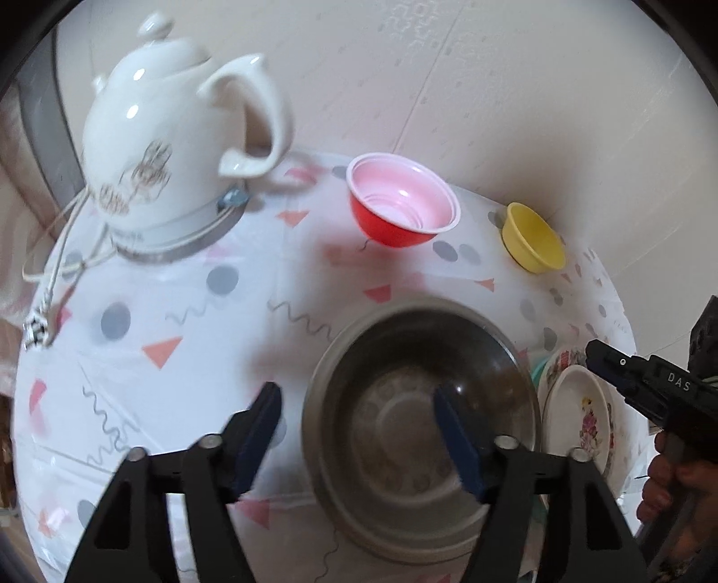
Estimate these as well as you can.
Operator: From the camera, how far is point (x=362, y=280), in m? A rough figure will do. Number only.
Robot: 0.24
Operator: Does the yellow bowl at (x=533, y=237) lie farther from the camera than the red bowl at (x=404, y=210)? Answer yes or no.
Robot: yes
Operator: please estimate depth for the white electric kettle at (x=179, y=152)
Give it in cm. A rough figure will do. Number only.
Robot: 13
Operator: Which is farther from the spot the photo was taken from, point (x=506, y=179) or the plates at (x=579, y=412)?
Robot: point (x=506, y=179)
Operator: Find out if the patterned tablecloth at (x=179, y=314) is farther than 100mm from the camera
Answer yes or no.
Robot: yes
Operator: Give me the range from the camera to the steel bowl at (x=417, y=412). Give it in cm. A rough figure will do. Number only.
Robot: 20
